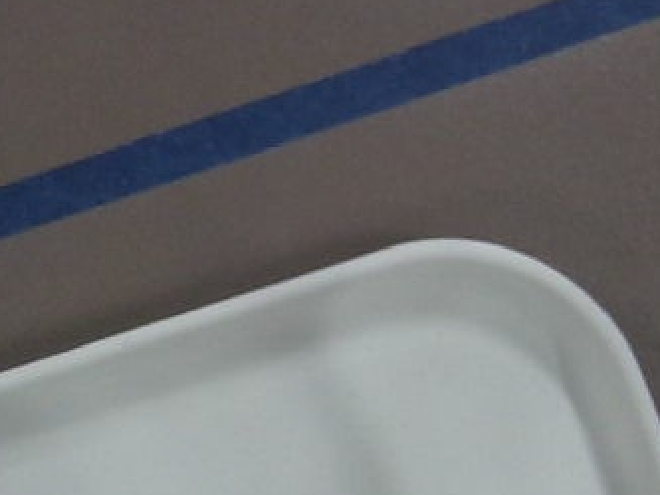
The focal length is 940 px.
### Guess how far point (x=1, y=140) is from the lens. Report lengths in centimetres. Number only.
17.8

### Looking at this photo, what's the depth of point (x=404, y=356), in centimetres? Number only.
16.8

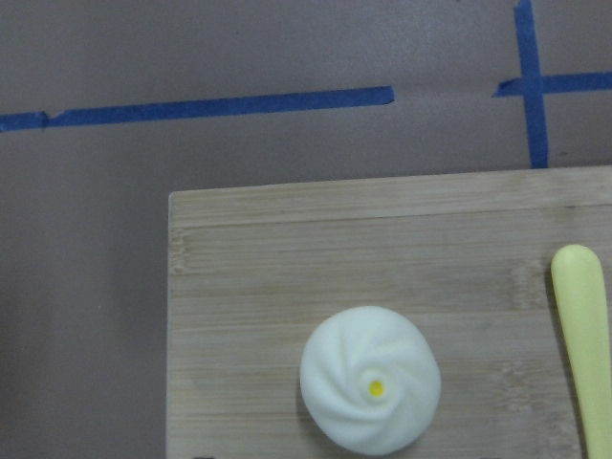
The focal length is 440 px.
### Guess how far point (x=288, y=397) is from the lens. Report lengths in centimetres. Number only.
20.3

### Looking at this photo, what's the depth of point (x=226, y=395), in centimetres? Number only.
20.5

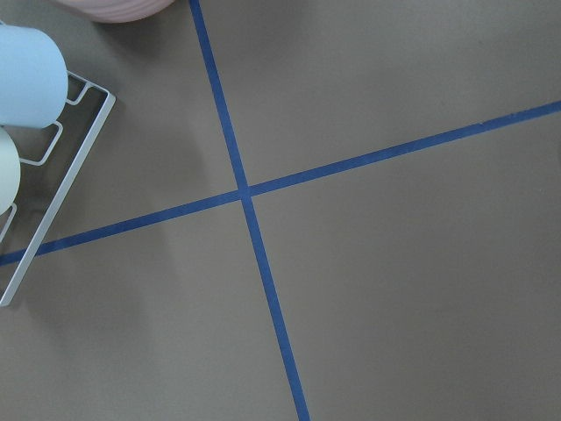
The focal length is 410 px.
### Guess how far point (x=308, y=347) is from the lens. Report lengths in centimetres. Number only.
37.7

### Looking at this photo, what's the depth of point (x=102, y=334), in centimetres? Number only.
38.6

